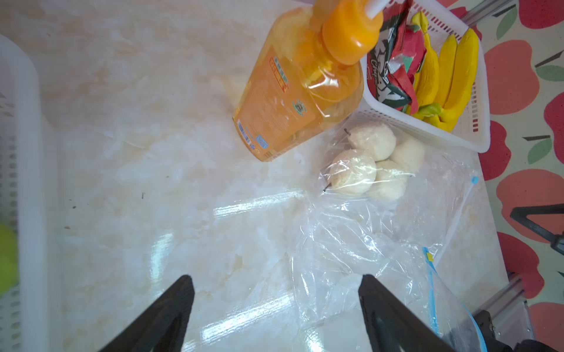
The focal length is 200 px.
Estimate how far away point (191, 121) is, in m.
0.293
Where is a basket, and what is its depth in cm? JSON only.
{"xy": [474, 116], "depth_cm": 42.9}
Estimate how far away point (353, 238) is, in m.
0.376
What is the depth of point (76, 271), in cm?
22.6
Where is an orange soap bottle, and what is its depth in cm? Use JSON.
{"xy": [302, 93], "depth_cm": 15.6}
